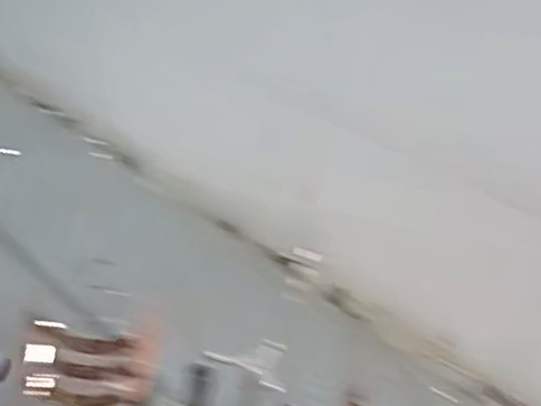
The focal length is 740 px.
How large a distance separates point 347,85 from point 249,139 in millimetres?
210

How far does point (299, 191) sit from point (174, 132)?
0.908 ft

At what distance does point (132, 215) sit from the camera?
1.303 metres

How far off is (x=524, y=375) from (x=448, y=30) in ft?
1.948

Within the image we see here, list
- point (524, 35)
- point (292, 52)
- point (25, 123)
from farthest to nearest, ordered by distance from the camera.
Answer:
point (25, 123), point (292, 52), point (524, 35)

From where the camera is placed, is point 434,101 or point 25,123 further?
point 25,123

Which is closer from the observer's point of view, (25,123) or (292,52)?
(292,52)

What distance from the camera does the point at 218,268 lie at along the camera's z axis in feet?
4.176

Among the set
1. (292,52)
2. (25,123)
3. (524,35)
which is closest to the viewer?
(524,35)

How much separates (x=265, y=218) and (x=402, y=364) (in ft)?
1.420

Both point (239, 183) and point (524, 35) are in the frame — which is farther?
point (239, 183)

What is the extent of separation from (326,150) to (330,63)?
159mm

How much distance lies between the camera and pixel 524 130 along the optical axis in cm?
126.0

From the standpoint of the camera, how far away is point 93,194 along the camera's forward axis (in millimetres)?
1359

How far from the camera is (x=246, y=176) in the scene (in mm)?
1424

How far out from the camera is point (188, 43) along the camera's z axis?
4.714 feet

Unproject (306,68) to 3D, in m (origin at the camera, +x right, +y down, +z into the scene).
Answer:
(0.067, -0.250, 1.387)

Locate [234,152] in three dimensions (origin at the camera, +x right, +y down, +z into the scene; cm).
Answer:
(-7.1, -9.7, 142.4)

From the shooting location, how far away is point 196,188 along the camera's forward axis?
4.743ft

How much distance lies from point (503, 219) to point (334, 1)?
47.9cm

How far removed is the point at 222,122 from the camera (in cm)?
142.3

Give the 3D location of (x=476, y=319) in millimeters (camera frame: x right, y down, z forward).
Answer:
(358, 202, 1327)

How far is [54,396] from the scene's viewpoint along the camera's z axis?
66.5cm
